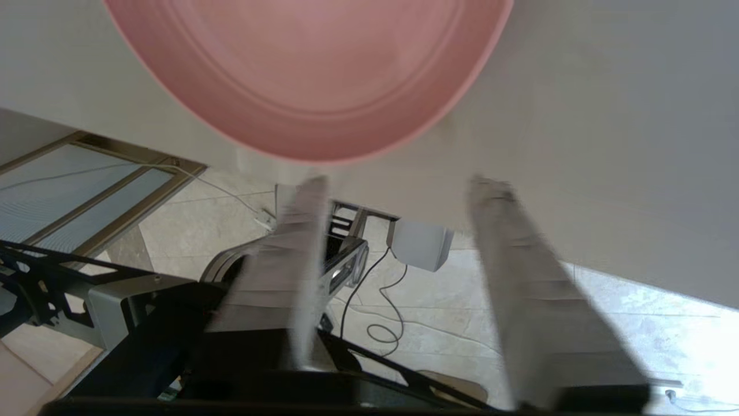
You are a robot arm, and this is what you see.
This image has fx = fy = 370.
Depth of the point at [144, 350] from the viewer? 16.9 in
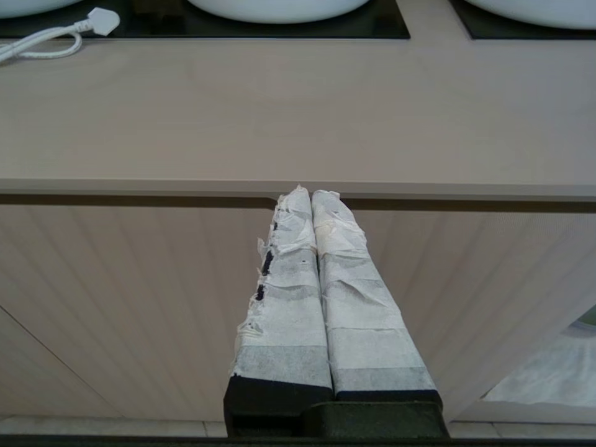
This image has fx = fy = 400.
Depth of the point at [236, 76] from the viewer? 18.7 in
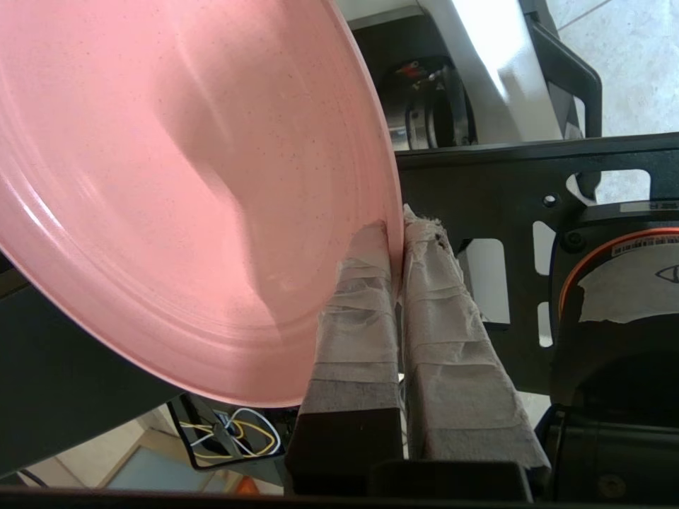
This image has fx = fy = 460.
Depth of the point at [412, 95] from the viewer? 23.9 in
